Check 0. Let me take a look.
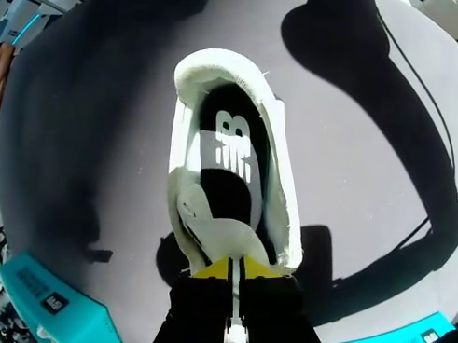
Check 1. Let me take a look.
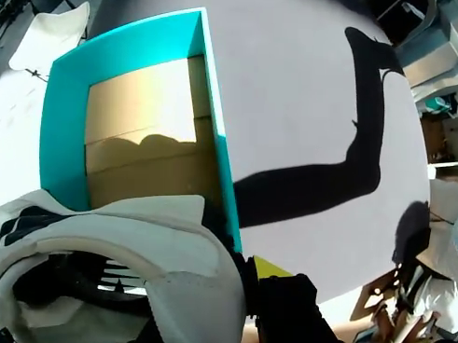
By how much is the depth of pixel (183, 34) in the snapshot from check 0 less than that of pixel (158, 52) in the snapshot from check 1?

11.7 cm

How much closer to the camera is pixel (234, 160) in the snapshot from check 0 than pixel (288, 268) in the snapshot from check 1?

19.4 cm

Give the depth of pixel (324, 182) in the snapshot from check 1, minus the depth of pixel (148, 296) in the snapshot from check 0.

12.8 cm

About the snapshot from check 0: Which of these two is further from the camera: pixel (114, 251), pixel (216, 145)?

pixel (114, 251)

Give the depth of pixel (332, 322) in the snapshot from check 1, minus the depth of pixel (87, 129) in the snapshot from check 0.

85.0 cm

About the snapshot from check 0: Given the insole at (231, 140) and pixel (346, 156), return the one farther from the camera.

pixel (346, 156)

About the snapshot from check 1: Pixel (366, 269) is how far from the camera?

36.4 cm

